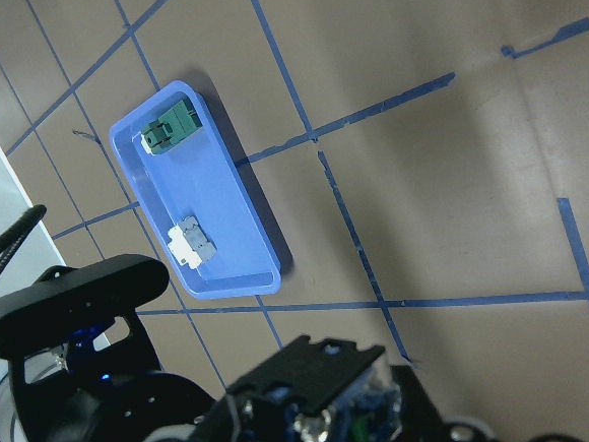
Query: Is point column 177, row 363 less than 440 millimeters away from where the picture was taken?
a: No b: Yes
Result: a
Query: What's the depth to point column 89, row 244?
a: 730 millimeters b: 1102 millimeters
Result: b
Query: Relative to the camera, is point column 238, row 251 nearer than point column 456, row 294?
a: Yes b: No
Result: b
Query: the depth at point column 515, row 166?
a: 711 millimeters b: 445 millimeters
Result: b
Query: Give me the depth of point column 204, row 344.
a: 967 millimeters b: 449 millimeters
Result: a
